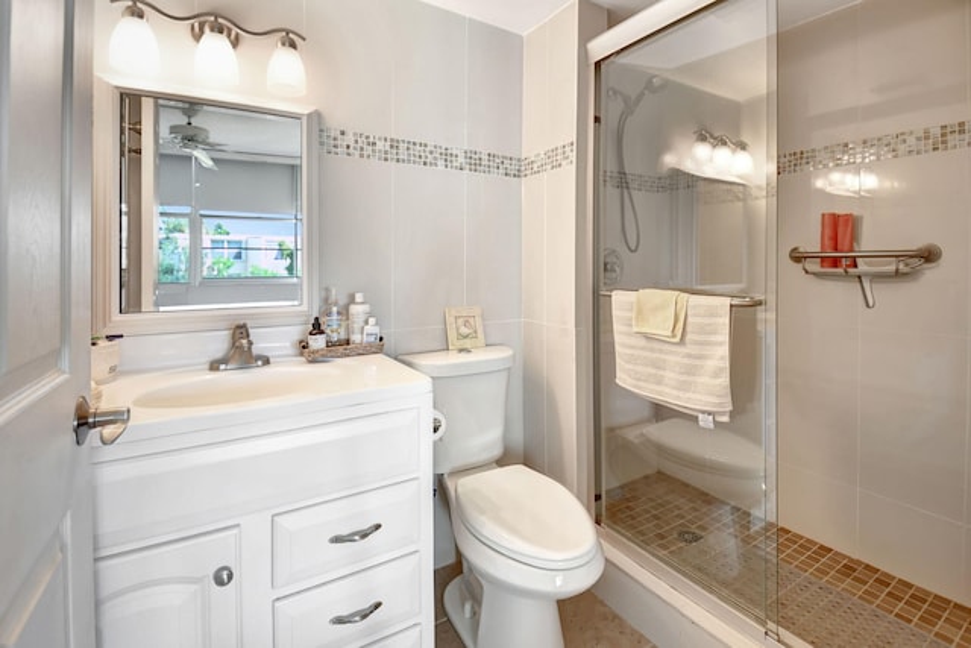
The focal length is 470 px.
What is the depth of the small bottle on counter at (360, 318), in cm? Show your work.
Edges: (358, 292), (359, 343)
Actual size: about 16.9 cm
Size in pixels = sqrt((359 - 358)^2 + (343 - 292)^2) = 51 px
Depth = focal length * actual size / size in pixels = 470 * 16.9 / 51 = 155.7 cm
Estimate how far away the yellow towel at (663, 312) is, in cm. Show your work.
Edges: (632, 315), (686, 315)
Actual size: about 17.5 cm
Size in pixels = 686 - 632 = 54 px
Depth = focal length * actual size / size in pixels = 470 * 17.5 / 54 = 152.3 cm
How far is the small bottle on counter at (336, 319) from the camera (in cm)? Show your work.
Edges: (330, 287), (337, 345)
Actual size: about 19.0 cm
Size in pixels = sqrt((337 - 330)^2 + (345 - 287)^2) = 58 px
Depth = focal length * actual size / size in pixels = 470 * 19.0 / 58 = 154.0 cm
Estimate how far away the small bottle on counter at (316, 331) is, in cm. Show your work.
Edges: (317, 316), (316, 350)
Actual size: about 10.5 cm
Size in pixels = sqrt((317 - 316)^2 + (350 - 316)^2) = 34 px
Depth = focal length * actual size / size in pixels = 470 * 10.5 / 34 = 145.1 cm
